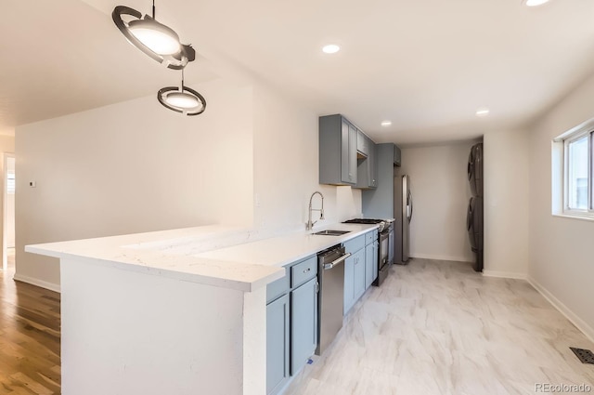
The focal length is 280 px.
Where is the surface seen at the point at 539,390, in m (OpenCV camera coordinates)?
(1.59, 1.27, 1.87)

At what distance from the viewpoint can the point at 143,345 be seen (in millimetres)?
1087

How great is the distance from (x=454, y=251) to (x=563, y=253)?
8.59 feet

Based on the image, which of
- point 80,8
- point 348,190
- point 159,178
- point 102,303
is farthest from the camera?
point 348,190

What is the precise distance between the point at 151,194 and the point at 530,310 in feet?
14.3

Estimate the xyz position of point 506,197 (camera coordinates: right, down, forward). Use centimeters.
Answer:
(336, 0, 456)

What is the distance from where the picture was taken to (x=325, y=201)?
388 cm

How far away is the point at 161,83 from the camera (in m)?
2.59

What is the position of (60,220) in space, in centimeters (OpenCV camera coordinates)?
(-312, 31, 375)

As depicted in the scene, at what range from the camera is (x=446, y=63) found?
2225 mm

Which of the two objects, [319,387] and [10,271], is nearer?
[319,387]

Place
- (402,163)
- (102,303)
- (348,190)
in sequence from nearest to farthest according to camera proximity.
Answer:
(102,303) < (348,190) < (402,163)

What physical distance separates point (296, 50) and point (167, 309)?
71.5 inches

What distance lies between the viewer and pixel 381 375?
204cm

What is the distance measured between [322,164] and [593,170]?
2.73 m

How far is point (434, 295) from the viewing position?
367cm

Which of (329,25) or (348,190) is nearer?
(329,25)

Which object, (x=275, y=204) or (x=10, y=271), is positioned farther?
(x=10, y=271)

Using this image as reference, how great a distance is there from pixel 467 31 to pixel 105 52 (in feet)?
8.10

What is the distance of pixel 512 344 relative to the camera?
2.46 meters

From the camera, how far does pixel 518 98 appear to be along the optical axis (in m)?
3.02

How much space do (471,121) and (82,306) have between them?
14.9 feet

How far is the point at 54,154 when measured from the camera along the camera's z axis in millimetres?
3826
